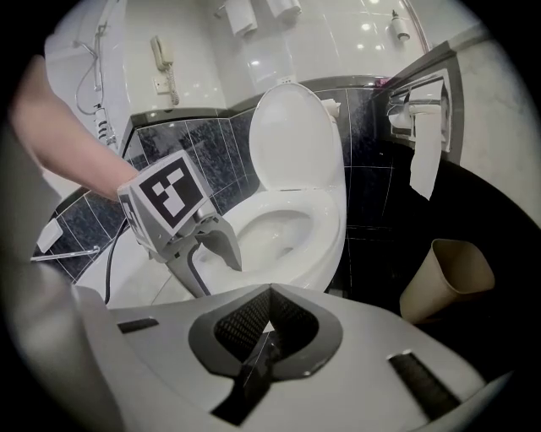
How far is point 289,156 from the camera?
0.480m

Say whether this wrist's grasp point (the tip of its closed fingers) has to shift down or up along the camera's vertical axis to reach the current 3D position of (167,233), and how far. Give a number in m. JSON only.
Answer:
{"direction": "up", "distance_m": 0.040}

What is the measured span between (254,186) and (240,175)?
0.448ft

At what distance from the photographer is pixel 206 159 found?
58.8 cm

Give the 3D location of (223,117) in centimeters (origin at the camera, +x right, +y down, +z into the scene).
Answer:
(-29.4, -62.3, 63.6)

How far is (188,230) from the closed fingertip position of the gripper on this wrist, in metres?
0.100

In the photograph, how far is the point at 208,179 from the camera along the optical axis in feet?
2.016

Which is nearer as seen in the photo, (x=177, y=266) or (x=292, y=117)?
(x=177, y=266)

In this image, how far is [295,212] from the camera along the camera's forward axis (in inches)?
18.06

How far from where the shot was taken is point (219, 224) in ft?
0.651

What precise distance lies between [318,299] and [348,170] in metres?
0.750

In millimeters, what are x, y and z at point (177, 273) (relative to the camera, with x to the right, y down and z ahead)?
(-113, 66, 126)

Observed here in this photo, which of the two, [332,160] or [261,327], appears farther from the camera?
[332,160]

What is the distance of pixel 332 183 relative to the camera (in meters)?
0.490

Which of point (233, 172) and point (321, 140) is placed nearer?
point (321, 140)

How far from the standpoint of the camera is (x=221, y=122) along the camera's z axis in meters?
0.635

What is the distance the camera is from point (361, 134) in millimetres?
491

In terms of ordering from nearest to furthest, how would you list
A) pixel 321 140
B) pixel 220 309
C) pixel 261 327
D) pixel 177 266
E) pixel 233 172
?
1. pixel 220 309
2. pixel 261 327
3. pixel 177 266
4. pixel 321 140
5. pixel 233 172

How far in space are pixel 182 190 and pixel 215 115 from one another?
2.532 feet

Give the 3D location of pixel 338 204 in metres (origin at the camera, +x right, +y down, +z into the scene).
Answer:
(0.218, -0.047, 0.387)

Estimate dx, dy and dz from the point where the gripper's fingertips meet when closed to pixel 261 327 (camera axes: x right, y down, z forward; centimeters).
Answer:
(-0.1, 3.9, -1.8)

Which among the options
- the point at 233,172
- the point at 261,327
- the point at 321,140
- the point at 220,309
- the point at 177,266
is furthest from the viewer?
the point at 233,172

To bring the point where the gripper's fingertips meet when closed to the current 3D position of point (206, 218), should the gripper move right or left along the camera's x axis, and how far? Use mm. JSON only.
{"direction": "left", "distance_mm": 71}

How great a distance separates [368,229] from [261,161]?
0.815 metres

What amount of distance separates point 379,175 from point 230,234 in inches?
31.40

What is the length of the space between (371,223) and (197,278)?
972 mm

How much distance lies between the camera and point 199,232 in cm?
16.6
